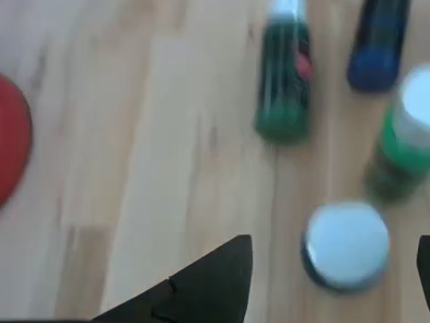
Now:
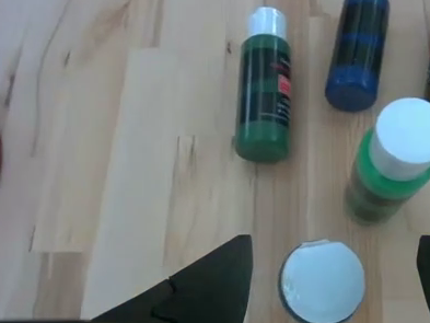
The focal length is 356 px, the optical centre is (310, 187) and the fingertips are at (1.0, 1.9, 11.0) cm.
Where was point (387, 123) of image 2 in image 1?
[413, 91]
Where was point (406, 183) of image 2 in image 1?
[429, 156]
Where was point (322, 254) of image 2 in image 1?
[347, 215]
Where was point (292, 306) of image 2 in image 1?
[316, 264]
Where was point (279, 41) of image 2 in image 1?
[300, 23]
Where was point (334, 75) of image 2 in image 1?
[356, 56]
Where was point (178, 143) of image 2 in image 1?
[200, 124]
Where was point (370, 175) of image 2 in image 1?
[393, 148]
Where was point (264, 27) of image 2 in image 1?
[284, 9]
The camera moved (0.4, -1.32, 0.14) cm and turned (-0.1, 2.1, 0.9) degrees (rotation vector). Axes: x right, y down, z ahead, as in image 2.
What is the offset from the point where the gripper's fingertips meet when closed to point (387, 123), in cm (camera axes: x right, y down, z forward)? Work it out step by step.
In image 1: (413, 91)
Lens distortion: small
With the camera's turn undone = (413, 91) rotated by (0.1, -2.1, -0.9) degrees = (398, 90)
Shift in y = 90 − 123 = -33 px
Pixels from centre = 90 − 187 = -97 px
Depth = (focal length × move down − pixels from centre × move ahead) ÷ shift = (356 × (-1.32) − (-97) × 0.14) ÷ (-33) = (-469.92 − (-13.58)) ÷ (-33) = -456.34 ÷ (-33) = 13.8 cm
Right of the camera = (x − centre x) × depth ÷ focal length = (387 − 310) × 13.8 ÷ 356 = 3.0 cm
Down from the camera = (y − centre y) × depth ÷ focal length = (123 − 187) × 13.8 ÷ 356 = -2.5 cm
From the fingertips = (right, down, depth) − fingertips = (3.0, -2.5, 13.8) − (1.0, 1.9, 11.0) = (2.0, -4.4, 2.8) cm
Between the fingers? no
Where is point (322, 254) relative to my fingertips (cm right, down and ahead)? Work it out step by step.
In image 1: (347, 215)
Lens distortion: small
With the camera's turn undone = (347, 215) rotated by (0.1, -2.1, -0.9) degrees = (334, 214)
Shift in y = 214 − 254 = -40 px
Pixels from centre = 214 − 187 = 27 px
Depth = (focal length × move down − pixels from centre × move ahead) ÷ shift = (356 × (-1.32) − 27 × 0.14) ÷ (-40) = (-469.92 − 3.78) ÷ (-40) = -473.7 ÷ (-40) = 11.8 cm
Right of the camera = (x − centre x) × depth ÷ focal length = (322 − 310) × 11.8 ÷ 356 = 0.4 cm
Down from the camera = (y − centre y) × depth ÷ focal length = (254 − 187) × 11.8 ÷ 356 = 2.2 cm
From the fingertips = (right, down, depth) − fingertips = (0.4, 2.2, 11.8) − (1.0, 1.9, 11.0) = (-0.6, 0.3, 0.8) cm
Between the fingers? maybe
